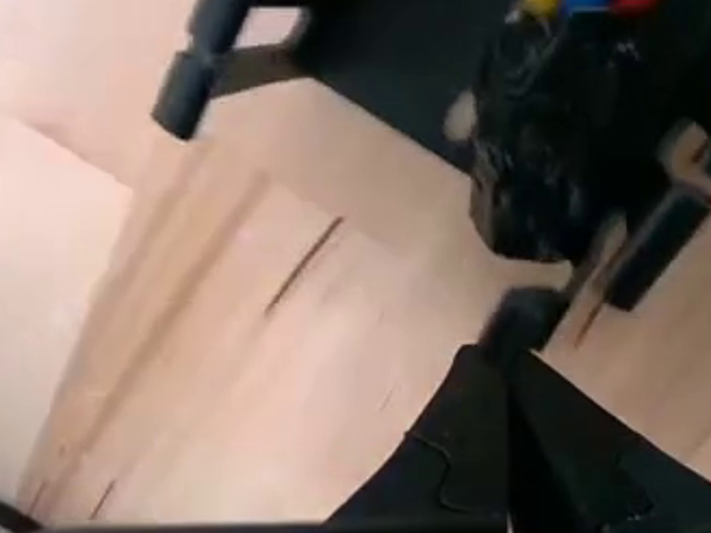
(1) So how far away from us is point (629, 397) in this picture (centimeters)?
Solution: approx. 11.4 centimeters
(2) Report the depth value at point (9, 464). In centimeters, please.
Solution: approx. 15.9 centimeters
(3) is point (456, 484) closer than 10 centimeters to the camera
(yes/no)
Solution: yes
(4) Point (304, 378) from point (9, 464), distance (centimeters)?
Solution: approx. 7.3 centimeters
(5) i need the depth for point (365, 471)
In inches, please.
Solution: approx. 5.3 inches
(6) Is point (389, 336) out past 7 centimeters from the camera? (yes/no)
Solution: yes
